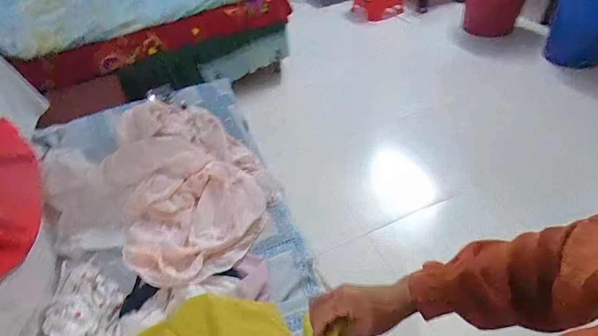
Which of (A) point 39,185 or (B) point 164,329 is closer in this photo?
(B) point 164,329

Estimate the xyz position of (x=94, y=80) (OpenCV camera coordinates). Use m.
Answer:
(-1.280, -0.545, 2.184)

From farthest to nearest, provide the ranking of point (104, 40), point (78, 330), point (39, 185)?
point (104, 40), point (39, 185), point (78, 330)

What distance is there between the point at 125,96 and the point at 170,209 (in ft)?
5.627

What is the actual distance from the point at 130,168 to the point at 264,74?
143.5 cm

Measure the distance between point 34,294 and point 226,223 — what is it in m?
0.470

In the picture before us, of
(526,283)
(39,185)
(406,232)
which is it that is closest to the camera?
(526,283)

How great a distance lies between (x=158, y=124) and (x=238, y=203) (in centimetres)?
37.5

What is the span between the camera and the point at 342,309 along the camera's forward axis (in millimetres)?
419

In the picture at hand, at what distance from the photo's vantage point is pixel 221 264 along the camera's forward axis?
83.8 cm

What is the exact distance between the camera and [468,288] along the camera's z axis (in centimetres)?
40.2

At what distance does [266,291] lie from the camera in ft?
2.612

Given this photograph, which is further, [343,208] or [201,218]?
[343,208]

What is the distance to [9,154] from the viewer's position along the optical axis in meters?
1.009

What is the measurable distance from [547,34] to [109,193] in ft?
8.486

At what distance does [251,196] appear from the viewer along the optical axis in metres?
0.985

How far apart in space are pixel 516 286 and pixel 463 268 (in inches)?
2.22

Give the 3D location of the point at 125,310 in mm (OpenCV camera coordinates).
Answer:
(-374, 307, 752)

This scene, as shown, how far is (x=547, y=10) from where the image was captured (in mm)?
2245

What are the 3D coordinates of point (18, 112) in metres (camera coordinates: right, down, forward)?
(-1.196, -0.236, 1.488)

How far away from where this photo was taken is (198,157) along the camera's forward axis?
100.7 cm

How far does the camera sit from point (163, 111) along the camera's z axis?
3.670 ft

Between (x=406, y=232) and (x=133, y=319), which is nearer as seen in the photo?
(x=133, y=319)
